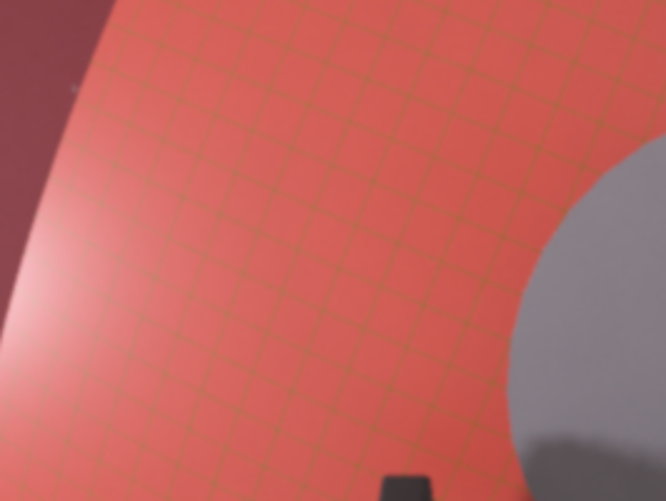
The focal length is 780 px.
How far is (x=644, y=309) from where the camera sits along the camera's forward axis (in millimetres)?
129

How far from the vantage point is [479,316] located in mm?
140

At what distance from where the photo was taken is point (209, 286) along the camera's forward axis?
0.501ft

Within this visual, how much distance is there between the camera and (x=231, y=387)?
15.3cm

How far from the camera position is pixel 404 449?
0.14 metres

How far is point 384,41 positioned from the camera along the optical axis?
0.14 meters

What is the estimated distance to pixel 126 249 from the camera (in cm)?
15.7

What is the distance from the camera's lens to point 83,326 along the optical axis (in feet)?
0.53

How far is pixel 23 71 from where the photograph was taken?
0.16 meters
